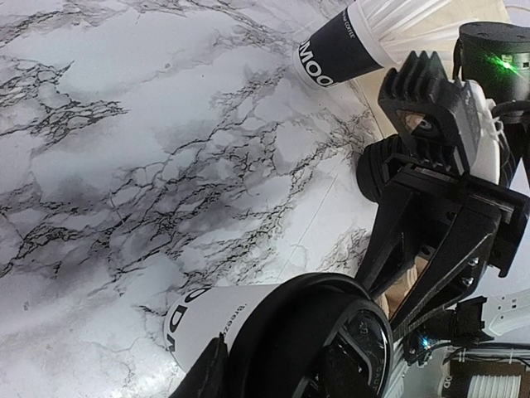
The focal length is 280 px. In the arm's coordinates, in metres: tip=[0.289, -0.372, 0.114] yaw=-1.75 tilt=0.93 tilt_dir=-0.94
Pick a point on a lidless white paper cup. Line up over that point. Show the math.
Lidless white paper cup: at (204, 306)
Where the gripper would land: (272, 350)
Gap right in the picture ≈ 0.006 m (measured in the arm's xy plane; from this camera angle, the point appears left of the landing spot)
Gap up in the picture ≈ 0.007 m
Picture right, in the arm's axes = (cos(yaw), sin(yaw)) = (cos(-1.75), sin(-1.75)) = (-0.178, -0.984)
Picture up, in the arm's axes = (-sin(yaw), cos(yaw)) = (0.984, -0.178)
Move = gap right * picture right + gap up * picture up = 0.006 * (-0.178, -0.984) + 0.007 * (0.984, -0.178) = (0.006, -0.007) m
Goal = tip + move = (0.289, -0.372) + (0.006, -0.007) = (0.295, -0.379) m
Length of the move = sqrt(0.006^2 + (-0.007)^2) = 0.009 m
Lined up before the move (within 0.02 m)? 0.009 < 0.02, so yes
